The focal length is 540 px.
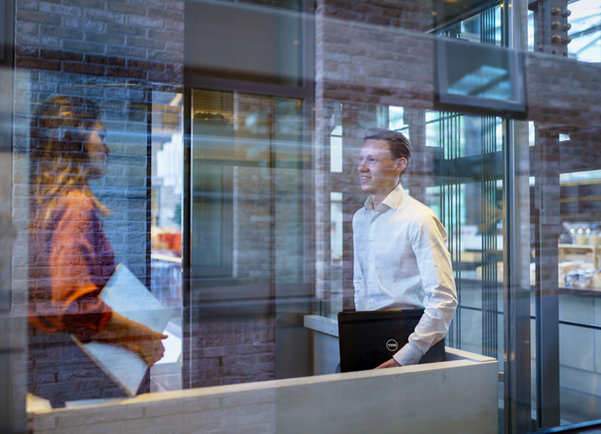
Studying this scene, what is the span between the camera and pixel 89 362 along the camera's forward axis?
1.93 m

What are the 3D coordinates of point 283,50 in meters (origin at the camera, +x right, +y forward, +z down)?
(-0.07, 2.30, -0.71)

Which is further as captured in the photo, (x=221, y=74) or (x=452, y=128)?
(x=452, y=128)

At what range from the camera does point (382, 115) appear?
253cm

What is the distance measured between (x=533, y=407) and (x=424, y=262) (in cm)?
148

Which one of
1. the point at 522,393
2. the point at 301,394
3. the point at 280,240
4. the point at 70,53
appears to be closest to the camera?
the point at 301,394

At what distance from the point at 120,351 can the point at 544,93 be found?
2.57 m

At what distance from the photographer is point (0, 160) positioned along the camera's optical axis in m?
1.77

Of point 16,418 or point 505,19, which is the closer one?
point 16,418

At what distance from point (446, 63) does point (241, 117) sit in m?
1.09

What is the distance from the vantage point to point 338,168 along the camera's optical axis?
8.09 ft

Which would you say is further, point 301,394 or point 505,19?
point 505,19

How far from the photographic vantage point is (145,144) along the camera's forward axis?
2.04 meters

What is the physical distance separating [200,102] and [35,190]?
0.71m

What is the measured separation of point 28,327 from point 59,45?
99 cm

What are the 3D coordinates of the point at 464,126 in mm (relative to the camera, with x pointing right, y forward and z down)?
(822, 2699, -453)

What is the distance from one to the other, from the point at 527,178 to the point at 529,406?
3.97ft

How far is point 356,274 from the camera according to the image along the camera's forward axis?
241 cm

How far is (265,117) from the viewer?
231cm

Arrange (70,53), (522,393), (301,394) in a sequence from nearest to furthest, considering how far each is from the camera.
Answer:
(301,394), (70,53), (522,393)

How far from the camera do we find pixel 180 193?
83.1 inches

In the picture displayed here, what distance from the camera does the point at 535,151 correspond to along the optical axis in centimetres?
296

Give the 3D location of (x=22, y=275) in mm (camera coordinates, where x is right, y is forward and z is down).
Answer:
(-925, 1788, 195)
